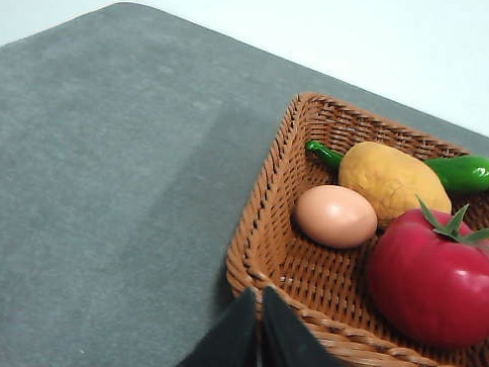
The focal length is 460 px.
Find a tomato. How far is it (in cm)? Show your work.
Location: (438, 280)
Opposite edges: (402, 332), (477, 230)
Size in pixels = sqrt((477 - 402)^2 + (332 - 230)^2) = 127 px
Real size: about 7.5 cm
Depth = focal length * real size / size in pixels = 460 * 7.5 / 127 = 27.2 cm
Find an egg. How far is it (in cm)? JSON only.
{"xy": [336, 214], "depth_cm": 31.4}
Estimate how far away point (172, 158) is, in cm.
38.1
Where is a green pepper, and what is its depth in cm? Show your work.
Location: (464, 173)
Opposite edges: (472, 156), (472, 193)
Size in pixels = 193 - 156 = 37 px
Real size: about 3.2 cm
Depth = focal length * real size / size in pixels = 460 * 3.2 / 37 = 39.8 cm
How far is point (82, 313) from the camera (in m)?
0.238
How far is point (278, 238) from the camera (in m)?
0.297
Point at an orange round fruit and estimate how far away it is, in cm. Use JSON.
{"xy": [393, 181], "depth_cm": 34.3}
